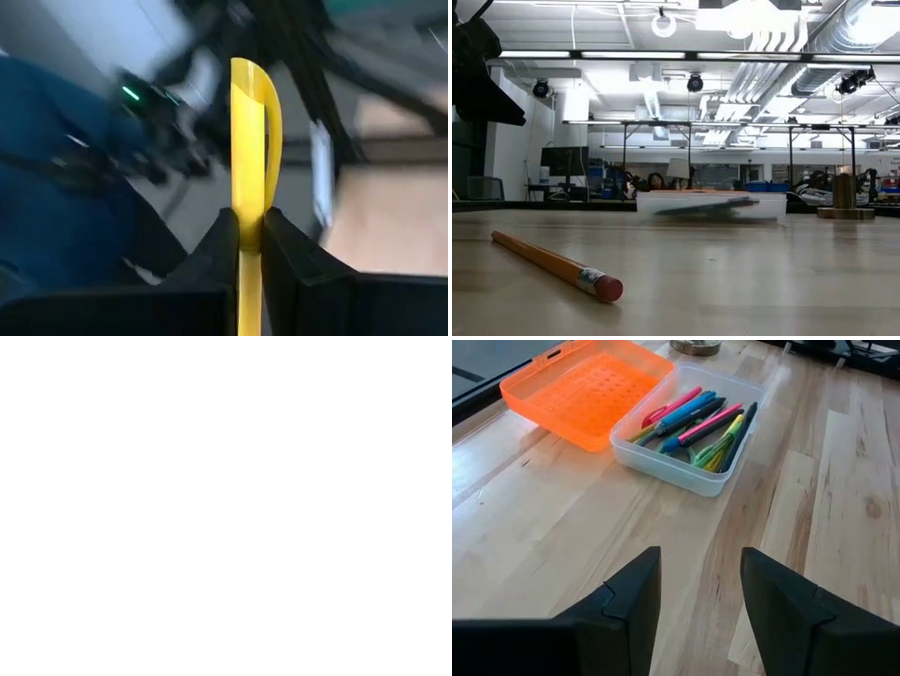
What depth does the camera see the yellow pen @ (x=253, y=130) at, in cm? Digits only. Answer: 10
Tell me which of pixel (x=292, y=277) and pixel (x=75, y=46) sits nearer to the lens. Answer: pixel (x=292, y=277)
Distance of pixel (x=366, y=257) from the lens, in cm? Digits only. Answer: 40
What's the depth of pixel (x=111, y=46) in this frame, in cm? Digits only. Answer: 294
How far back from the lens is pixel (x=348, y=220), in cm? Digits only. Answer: 45
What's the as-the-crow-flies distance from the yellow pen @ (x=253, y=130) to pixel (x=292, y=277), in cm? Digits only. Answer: 5
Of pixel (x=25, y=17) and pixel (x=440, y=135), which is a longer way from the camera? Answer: pixel (x=25, y=17)
